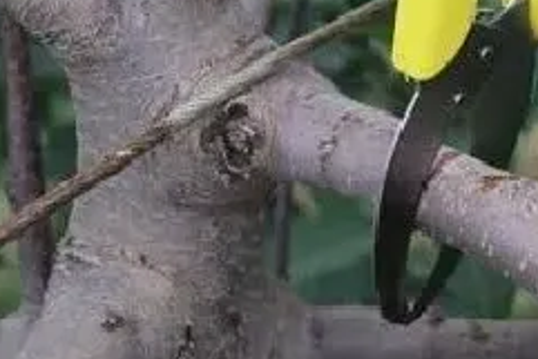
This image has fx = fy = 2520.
**Question:** Tell me the distance from the camera to the pruning shears seen at <474, 36>. Report lengths in cm. Return JSON.
**Answer:** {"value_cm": 69.2}

**Question:** What's the camera's distance to the tree branch seen at <507, 224> (cm)? Return JSON.
**Answer:** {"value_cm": 66.4}

**Question:** Say whether the black shear blade seen at <425, 137> is located less than 30 centimeters from the camera that shot this. Return JSON.
**Answer:** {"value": false}

